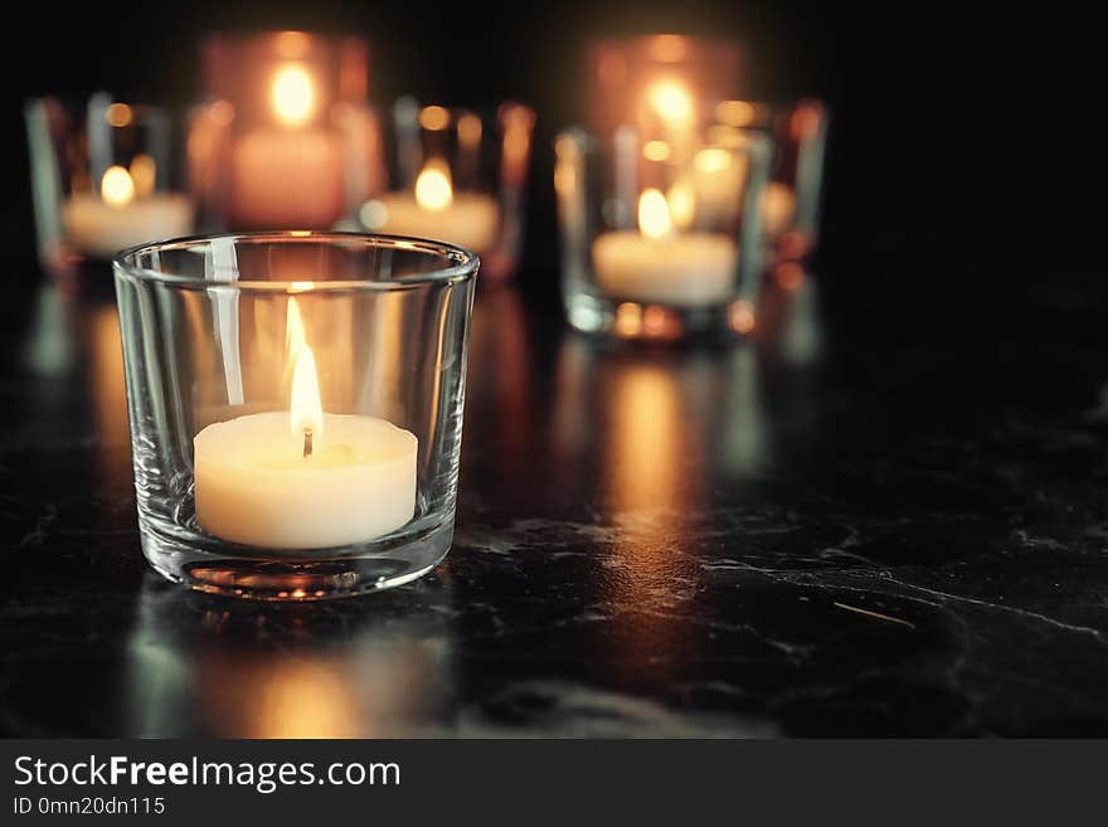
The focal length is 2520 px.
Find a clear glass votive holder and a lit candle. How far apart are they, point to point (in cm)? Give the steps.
Clear glass votive holder: at (296, 408), depth ≈ 44.4 cm
Lit candle: at (305, 473), depth ≈ 43.6 cm
Gap across the image ≈ 1.2 cm
Depth gap = 44.4 - 43.6 = 0.8 cm
Distance = √(gap across the image² + depth gap²) = √(1.2² + 0.8²) = 1.4 cm
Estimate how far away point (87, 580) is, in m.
0.452
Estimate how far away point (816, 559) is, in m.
0.476
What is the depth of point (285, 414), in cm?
45.2
